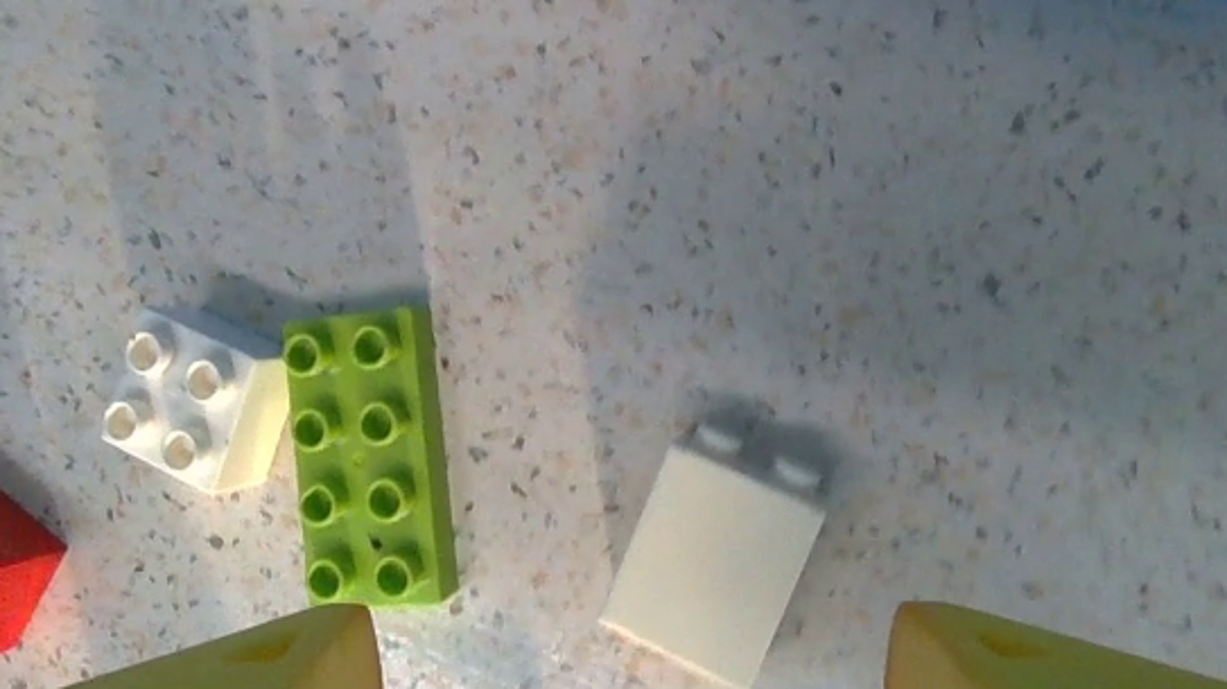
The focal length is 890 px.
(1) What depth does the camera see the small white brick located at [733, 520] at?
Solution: 16.4 cm
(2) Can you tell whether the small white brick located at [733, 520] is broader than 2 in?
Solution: No
